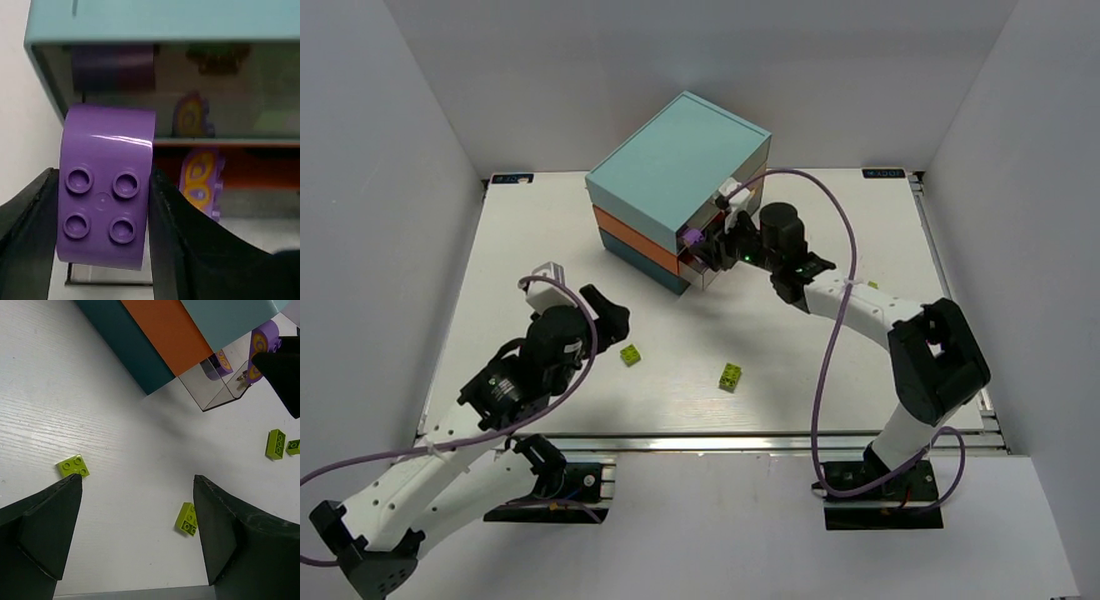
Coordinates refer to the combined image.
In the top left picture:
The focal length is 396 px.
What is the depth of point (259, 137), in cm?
17.6
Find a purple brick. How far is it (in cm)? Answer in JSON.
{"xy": [106, 187], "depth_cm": 13.4}
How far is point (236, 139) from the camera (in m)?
0.177
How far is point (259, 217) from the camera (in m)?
0.321
